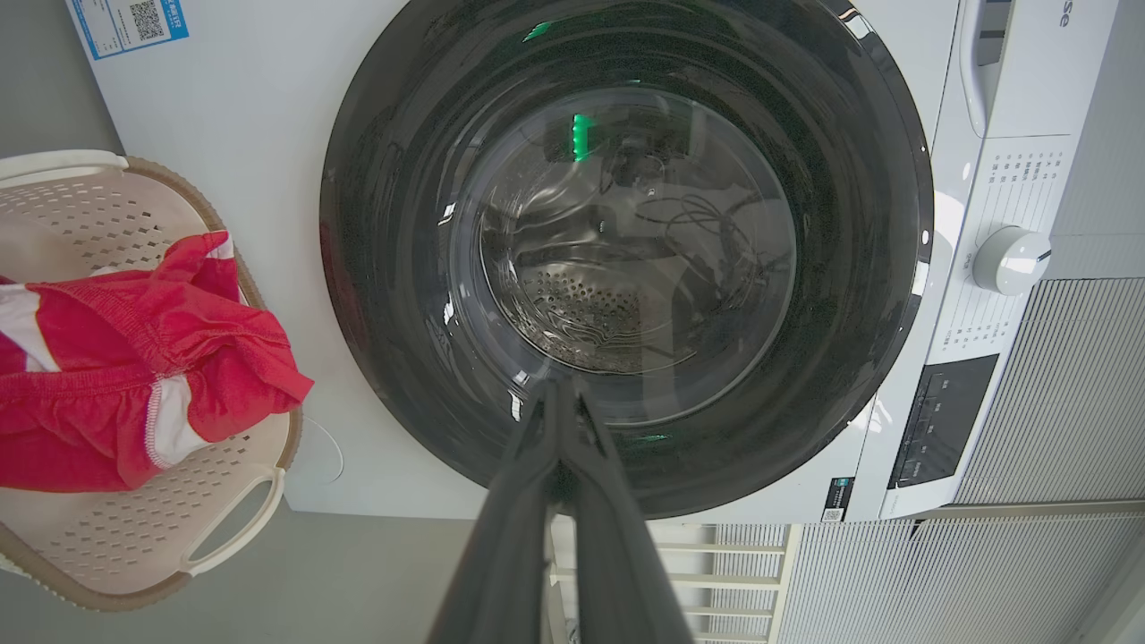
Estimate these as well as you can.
<question>In the real world, how wide is the dial knob? [m] Answer in JSON.</question>
<answer>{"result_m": 0.046}</answer>
<question>What is the Euclidean distance between the basket at (97,207) and the dial knob at (1012,260)? [m] Answer in JSON.</question>
<answer>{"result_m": 0.645}</answer>
<question>please estimate depth for the dial knob
[m] Answer in JSON.</question>
<answer>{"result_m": 0.299}</answer>
